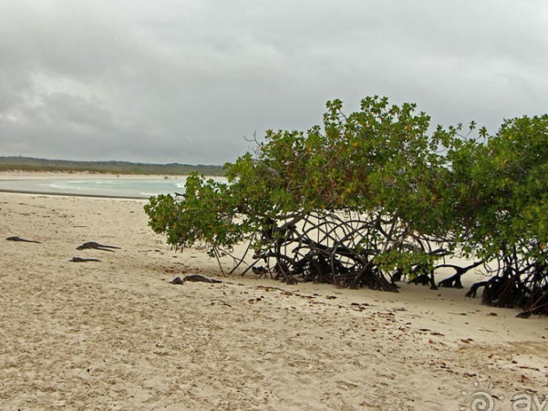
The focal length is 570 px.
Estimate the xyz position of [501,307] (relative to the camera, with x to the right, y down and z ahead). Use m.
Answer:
(3.66, 1.64, 9.32)

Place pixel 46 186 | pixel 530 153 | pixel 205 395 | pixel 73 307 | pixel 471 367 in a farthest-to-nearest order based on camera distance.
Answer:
pixel 46 186
pixel 530 153
pixel 73 307
pixel 471 367
pixel 205 395

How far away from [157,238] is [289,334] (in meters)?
11.1

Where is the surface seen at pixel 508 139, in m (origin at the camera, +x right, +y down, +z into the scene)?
(3.44, -0.97, 8.46)

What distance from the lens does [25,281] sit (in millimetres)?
7802

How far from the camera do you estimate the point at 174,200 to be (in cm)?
1065

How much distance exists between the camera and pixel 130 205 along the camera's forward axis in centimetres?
3002

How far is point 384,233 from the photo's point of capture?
9821mm

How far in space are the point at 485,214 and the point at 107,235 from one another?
11.0 m

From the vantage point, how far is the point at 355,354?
561cm

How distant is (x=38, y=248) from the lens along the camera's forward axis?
11.7 meters

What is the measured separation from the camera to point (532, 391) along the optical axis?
4952mm

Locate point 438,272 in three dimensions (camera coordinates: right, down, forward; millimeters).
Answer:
(3854, 1562, 13558)

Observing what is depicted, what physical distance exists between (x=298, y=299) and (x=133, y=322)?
294 cm

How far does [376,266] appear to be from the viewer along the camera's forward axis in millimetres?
10715

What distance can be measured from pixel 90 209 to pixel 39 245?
45.5 feet

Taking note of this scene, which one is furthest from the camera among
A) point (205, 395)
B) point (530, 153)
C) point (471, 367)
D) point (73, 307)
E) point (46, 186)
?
point (46, 186)

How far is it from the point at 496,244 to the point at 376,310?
2032 millimetres

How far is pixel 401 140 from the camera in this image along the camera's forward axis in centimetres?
1003

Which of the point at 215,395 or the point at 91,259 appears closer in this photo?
the point at 215,395

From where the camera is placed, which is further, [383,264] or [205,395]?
[383,264]

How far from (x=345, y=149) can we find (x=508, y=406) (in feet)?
20.6
